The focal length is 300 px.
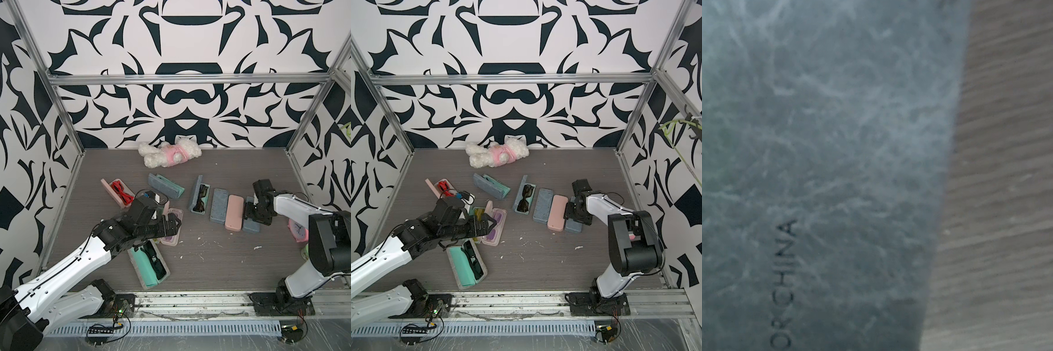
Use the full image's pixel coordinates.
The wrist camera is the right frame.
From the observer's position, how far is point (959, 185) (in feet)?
0.331

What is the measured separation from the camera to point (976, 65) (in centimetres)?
9.3

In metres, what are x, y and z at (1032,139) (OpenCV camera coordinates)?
(0.041, -0.009, 0.101)

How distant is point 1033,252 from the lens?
11.0cm

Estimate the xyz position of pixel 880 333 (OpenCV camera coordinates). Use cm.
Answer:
(0.0, 3.0, 6.6)

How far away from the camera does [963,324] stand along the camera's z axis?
0.369 feet

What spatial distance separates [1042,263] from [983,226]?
2.1cm

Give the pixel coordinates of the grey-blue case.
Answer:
(784, 134)

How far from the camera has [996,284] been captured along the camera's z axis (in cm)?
11.1

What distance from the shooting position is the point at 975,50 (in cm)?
9.2

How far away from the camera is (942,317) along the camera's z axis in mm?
111

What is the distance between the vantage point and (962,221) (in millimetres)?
104
